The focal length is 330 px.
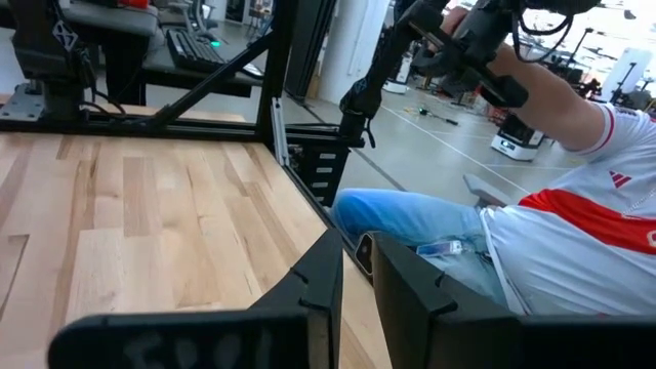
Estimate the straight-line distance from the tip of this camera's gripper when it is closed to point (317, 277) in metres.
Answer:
0.039

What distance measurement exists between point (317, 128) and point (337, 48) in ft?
11.681

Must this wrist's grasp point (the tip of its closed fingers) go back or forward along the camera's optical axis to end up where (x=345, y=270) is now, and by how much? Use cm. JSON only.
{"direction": "forward", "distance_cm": 35.8}

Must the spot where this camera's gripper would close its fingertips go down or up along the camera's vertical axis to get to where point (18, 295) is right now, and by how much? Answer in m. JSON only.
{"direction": "down", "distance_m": 0.082}

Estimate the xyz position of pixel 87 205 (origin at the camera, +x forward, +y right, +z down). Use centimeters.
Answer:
(44.0, -32.6, 2.4)

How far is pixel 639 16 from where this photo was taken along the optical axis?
149.98 inches

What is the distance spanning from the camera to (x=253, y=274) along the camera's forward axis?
41.6 cm

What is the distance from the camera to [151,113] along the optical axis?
77.1cm

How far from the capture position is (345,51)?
4.054 meters

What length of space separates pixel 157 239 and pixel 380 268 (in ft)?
1.332

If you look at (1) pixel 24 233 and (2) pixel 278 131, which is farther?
(2) pixel 278 131

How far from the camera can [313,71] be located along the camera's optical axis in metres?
3.689

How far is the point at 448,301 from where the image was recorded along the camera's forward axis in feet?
0.204

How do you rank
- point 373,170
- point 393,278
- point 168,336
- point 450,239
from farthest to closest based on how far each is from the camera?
1. point 373,170
2. point 450,239
3. point 393,278
4. point 168,336

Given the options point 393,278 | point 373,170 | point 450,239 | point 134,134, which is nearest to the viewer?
point 393,278

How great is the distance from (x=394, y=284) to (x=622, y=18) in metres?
5.486

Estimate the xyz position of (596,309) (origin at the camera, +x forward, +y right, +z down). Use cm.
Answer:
(66.1, 53.4, 24.4)

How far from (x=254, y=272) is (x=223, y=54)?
2.693 feet

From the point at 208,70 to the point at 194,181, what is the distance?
19.61 inches

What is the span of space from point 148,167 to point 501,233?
85.3cm

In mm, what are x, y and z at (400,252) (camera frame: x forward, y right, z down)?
(87, 18, 17)

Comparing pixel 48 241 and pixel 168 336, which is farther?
pixel 48 241

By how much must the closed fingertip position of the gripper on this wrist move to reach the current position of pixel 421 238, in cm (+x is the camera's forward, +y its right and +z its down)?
(87.1, 25.9, 13.0)

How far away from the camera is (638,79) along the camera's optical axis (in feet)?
12.765

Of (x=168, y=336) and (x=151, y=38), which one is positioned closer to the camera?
(x=168, y=336)

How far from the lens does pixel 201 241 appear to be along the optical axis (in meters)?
0.439

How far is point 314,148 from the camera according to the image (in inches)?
32.16
